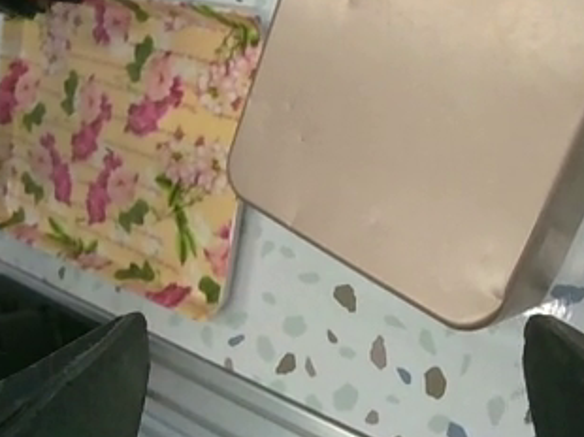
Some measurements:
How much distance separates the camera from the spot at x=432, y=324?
About 42.8 centimeters.

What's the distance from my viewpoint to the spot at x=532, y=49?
About 32.0 centimeters.

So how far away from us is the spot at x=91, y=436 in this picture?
About 11.7 centimeters.

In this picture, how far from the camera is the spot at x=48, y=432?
About 10.1 centimeters.

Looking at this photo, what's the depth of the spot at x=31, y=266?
About 67.6 centimeters.

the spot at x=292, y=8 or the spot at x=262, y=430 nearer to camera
The spot at x=292, y=8.

